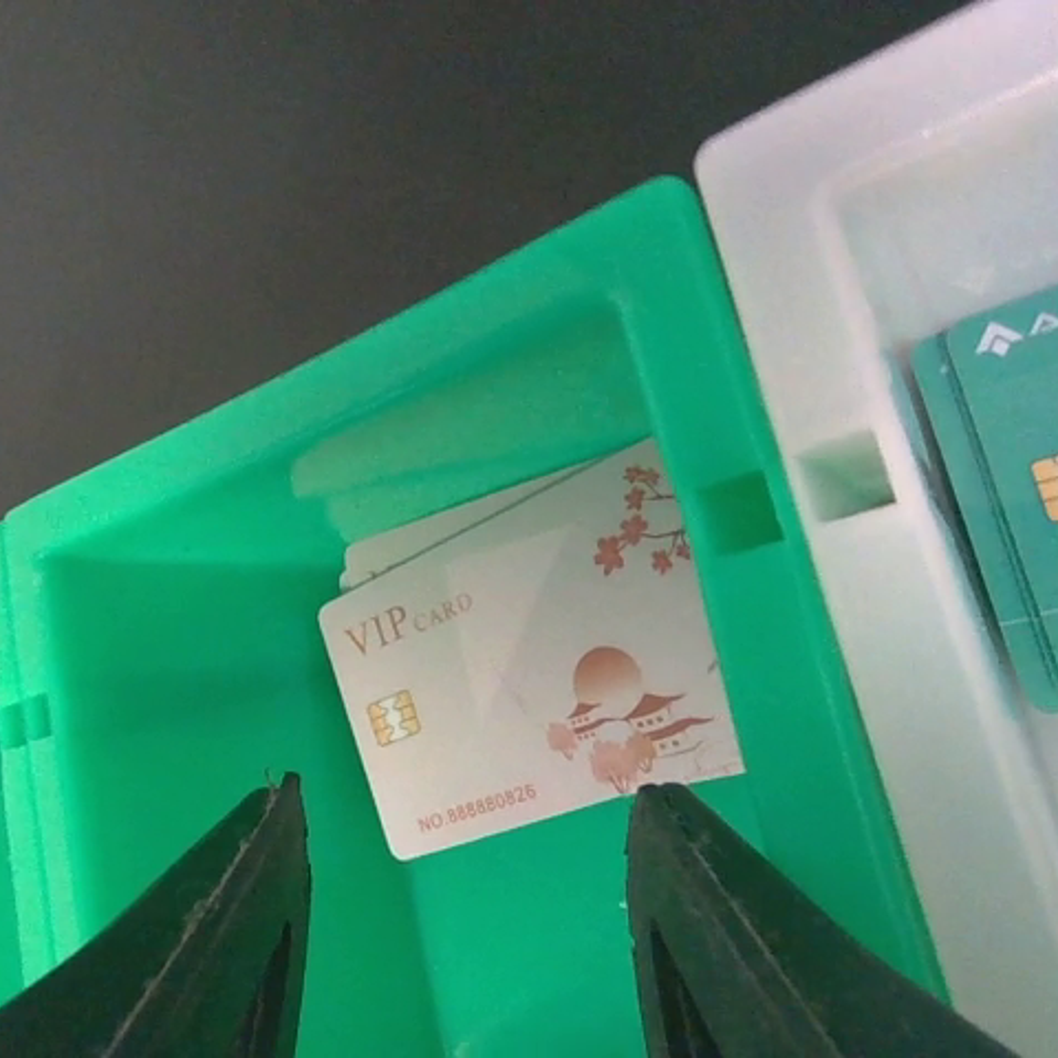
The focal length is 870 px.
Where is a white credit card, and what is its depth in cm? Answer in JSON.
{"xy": [527, 673], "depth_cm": 15.8}
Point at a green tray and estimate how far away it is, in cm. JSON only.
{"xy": [87, 717], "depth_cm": 13.4}
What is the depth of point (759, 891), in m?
0.068
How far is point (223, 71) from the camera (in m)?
0.238
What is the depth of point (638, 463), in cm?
14.5
